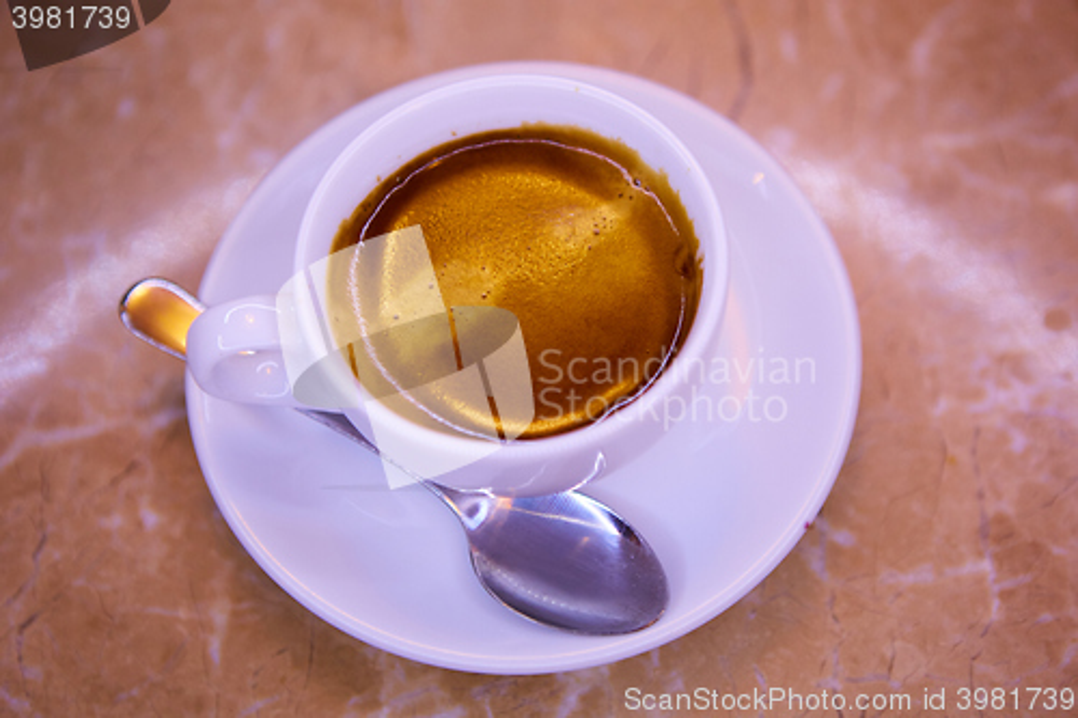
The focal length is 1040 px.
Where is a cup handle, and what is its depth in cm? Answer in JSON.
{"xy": [240, 352], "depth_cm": 16.5}
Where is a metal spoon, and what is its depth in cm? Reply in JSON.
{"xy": [501, 533], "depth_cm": 18.8}
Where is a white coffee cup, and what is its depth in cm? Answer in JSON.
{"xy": [404, 440], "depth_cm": 16.4}
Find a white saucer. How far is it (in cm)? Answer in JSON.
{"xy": [667, 490], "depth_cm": 18.8}
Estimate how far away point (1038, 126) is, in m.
0.237
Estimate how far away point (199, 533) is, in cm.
21.4
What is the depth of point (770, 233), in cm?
19.6
